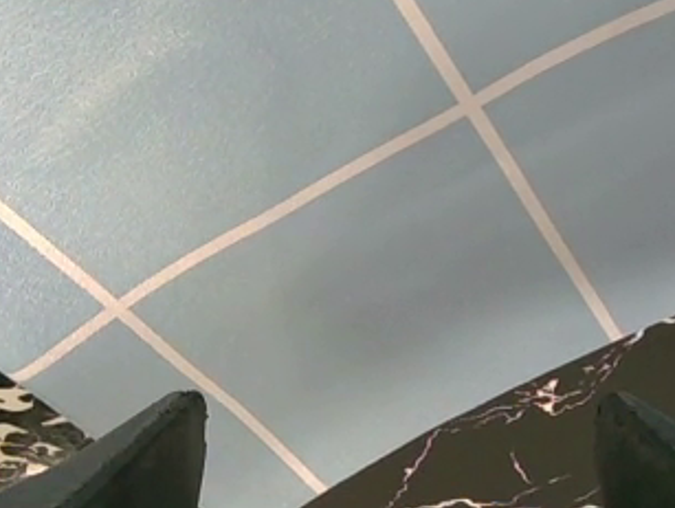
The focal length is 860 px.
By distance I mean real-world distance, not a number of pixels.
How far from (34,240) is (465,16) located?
9.2 centimetres

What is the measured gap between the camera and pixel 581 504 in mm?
239

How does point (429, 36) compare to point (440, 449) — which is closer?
point (429, 36)

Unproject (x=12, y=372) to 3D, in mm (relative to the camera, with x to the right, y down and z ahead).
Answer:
(-72, 27, 196)

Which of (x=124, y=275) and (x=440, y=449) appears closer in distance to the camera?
(x=124, y=275)

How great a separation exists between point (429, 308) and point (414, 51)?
0.201 ft

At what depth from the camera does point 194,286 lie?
181 millimetres

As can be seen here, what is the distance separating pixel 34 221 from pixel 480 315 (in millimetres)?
94

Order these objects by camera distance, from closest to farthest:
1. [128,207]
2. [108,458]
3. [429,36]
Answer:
[108,458] → [429,36] → [128,207]

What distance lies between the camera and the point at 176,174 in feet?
0.536

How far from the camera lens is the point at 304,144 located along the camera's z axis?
0.160 metres

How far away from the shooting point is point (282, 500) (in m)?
0.231

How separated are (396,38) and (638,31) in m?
0.042

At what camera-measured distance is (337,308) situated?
0.612 ft

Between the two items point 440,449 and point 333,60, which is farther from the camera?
point 440,449

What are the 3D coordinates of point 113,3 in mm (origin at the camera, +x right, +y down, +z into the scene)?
(-35, -40, 142)

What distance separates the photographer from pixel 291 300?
0.185 m

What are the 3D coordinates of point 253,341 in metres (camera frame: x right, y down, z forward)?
(-0.018, 0.020, 0.192)

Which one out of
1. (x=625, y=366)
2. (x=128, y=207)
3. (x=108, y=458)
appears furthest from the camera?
(x=625, y=366)

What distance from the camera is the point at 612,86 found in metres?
0.154

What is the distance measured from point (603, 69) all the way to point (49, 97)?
96 millimetres

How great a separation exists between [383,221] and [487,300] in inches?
1.27

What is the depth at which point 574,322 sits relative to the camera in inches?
7.54
